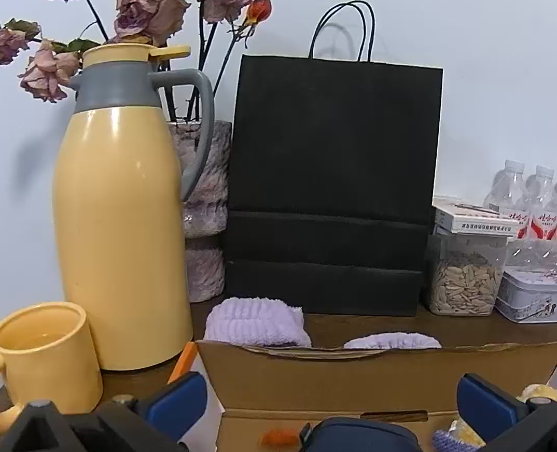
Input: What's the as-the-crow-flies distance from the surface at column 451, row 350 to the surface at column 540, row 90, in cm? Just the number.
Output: 51.2
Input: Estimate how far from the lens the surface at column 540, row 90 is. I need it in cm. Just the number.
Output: 51.2
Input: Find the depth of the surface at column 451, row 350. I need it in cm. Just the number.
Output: 26.7
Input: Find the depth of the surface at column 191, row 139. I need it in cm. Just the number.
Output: 45.5
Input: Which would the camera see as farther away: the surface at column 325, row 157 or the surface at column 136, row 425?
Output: surface at column 325, row 157
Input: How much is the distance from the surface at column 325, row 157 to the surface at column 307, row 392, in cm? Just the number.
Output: 28.3
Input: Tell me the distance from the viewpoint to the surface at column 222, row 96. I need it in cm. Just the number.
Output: 55.5
